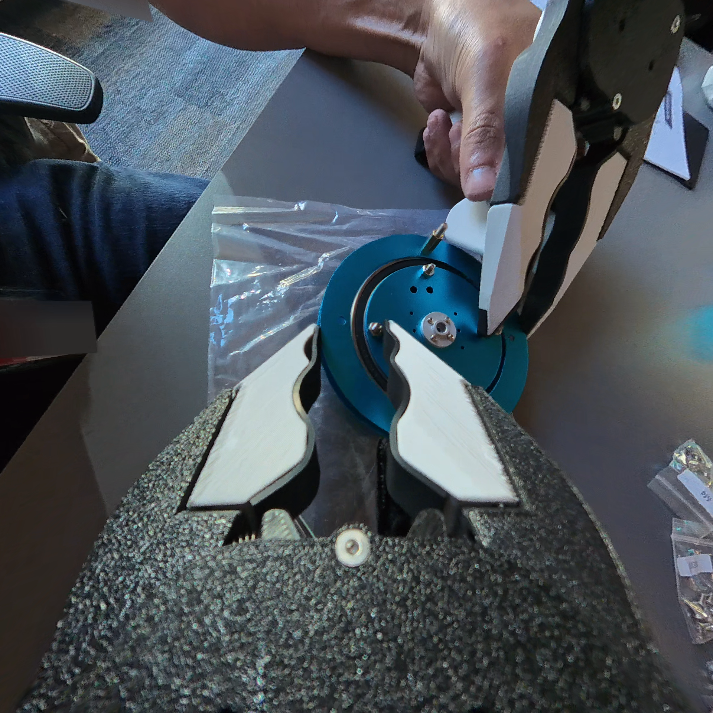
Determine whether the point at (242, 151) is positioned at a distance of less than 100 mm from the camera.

nope

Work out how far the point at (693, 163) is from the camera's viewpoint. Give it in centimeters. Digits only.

32.9

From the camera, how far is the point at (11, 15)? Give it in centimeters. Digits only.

101.3

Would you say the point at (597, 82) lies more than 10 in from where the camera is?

nope

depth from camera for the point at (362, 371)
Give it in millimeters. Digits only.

145

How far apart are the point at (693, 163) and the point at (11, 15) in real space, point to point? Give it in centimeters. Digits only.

193.0

